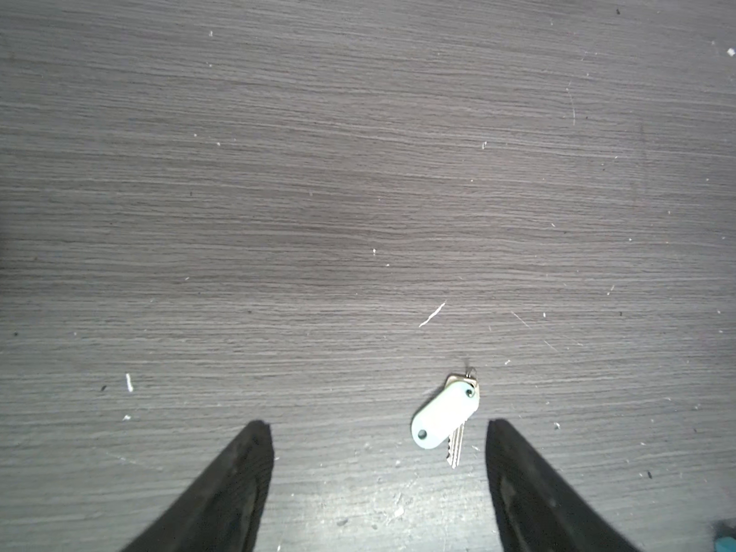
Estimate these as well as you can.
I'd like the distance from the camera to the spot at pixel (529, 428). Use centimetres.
21.2
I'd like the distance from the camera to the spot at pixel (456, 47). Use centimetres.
22.9
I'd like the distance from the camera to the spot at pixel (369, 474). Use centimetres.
19.7
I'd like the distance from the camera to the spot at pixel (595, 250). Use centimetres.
22.9
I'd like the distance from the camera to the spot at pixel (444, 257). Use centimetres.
21.4
